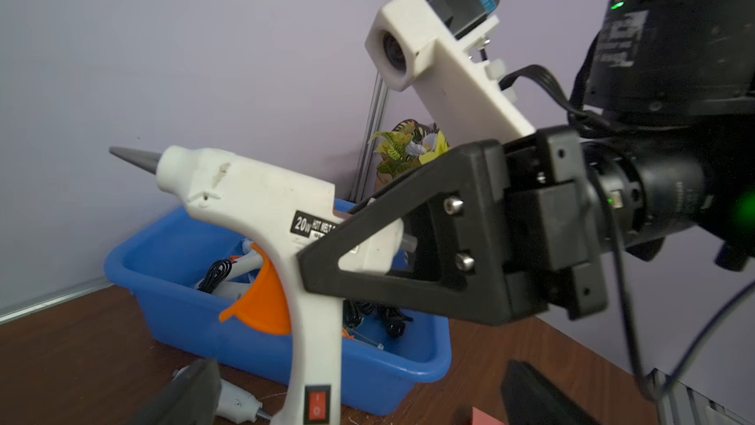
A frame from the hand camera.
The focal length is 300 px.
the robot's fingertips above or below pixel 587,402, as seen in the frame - Above
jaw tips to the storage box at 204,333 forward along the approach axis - 18.1 centimeters
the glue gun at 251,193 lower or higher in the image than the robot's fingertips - Higher
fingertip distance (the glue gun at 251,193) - 7.2 centimeters
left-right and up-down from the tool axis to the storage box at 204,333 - Left: 17.5 centimeters / down: 20.3 centimeters
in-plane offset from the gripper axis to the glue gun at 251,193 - Left: 4.2 centimeters / up: 3.3 centimeters
